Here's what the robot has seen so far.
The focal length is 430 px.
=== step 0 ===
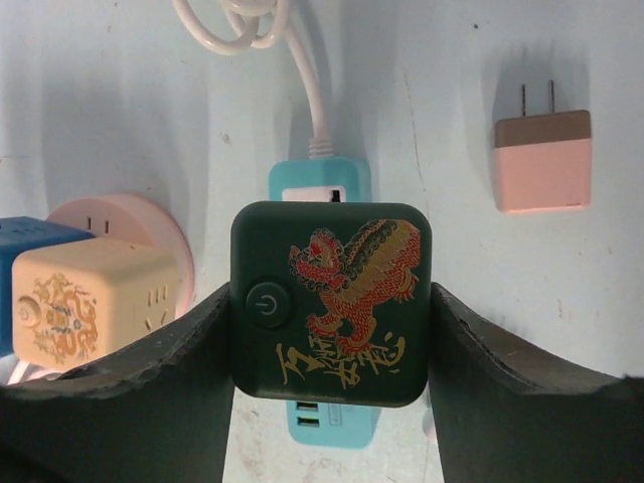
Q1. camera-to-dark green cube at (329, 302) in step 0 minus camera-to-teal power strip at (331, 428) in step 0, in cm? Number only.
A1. -12.1

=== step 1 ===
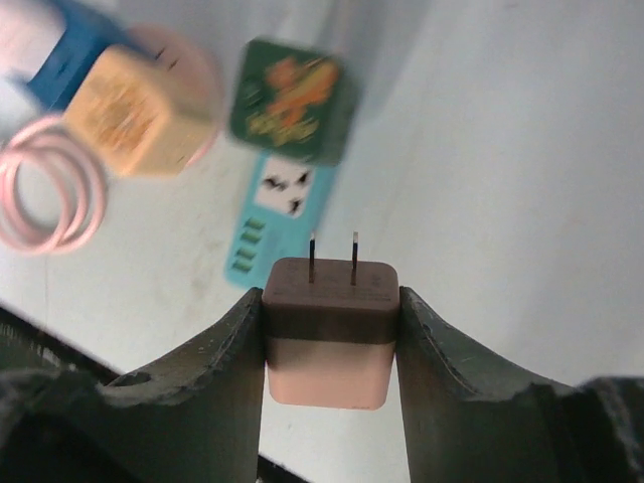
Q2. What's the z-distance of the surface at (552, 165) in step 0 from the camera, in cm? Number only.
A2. 19.3

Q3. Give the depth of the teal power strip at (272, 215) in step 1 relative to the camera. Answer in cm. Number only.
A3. 29.6

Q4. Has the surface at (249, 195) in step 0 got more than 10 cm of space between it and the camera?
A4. Yes.

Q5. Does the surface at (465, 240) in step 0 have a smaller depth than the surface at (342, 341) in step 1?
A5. No.

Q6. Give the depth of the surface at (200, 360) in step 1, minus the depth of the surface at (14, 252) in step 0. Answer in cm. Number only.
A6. -12.8

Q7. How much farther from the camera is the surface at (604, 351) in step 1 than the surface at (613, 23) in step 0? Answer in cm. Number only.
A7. 8.3

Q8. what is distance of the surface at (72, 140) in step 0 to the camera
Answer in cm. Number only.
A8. 29.3

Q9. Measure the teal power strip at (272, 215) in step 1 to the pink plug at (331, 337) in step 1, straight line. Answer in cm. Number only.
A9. 18.0

